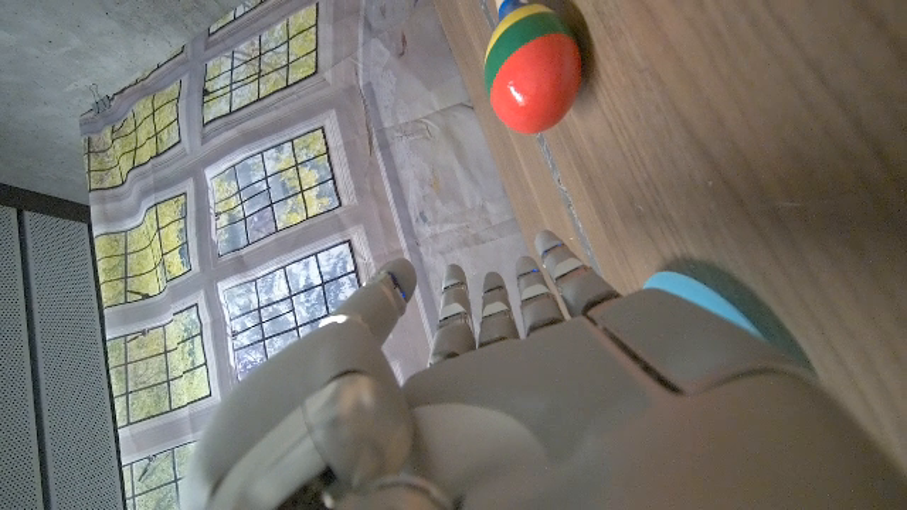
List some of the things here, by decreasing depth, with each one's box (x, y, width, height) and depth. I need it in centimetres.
window print curtain: [81, 0, 445, 509]; 63.9 cm
red maraca: [485, 0, 96, 133]; 17.4 cm
light blue object: [643, 272, 124, 69]; 15.2 cm

